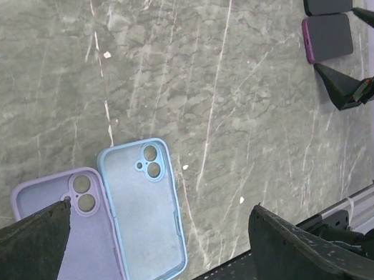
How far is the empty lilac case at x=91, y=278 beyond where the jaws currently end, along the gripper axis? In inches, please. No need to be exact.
Approx. 1 in
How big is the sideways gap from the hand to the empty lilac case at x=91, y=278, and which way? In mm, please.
Left 69 mm
